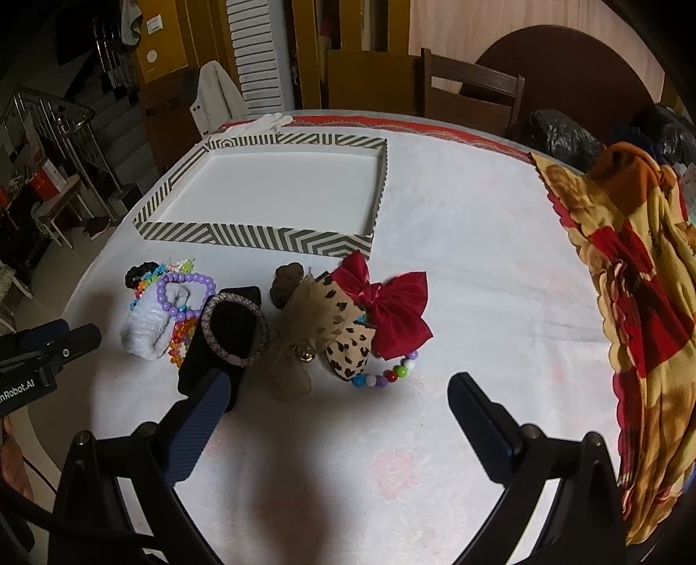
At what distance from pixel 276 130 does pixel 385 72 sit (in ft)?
2.010

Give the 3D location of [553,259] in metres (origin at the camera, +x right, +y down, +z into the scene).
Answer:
(0.296, -0.051, 0.272)

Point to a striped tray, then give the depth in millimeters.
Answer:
(244,233), 265 millimeters

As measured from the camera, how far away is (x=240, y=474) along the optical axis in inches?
6.60

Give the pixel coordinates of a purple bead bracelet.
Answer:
[185,291]

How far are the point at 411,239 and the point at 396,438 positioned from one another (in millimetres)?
208

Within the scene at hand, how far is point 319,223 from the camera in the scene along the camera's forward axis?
0.989 ft

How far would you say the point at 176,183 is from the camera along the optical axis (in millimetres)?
353

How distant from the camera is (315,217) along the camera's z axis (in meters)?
0.308

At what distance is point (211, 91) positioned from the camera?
0.707 metres

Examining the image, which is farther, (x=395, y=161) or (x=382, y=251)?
(x=395, y=161)

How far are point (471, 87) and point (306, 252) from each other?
3.571 ft

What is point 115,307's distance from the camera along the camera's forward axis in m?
0.253

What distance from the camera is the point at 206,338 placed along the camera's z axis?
0.611 feet

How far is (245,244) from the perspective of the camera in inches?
11.18

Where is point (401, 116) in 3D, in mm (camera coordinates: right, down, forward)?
(154, -424, 506)

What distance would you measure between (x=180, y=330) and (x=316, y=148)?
343 millimetres

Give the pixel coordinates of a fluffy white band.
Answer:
(146, 335)

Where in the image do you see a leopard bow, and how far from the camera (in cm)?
(348,348), 18.1 cm

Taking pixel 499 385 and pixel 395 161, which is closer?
pixel 499 385

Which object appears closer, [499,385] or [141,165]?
[499,385]

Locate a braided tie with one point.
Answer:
[235, 330]

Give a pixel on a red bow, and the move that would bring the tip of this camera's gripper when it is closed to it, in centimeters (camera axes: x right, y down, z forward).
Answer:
(392, 309), offset (4.6, -2.7, 9.0)
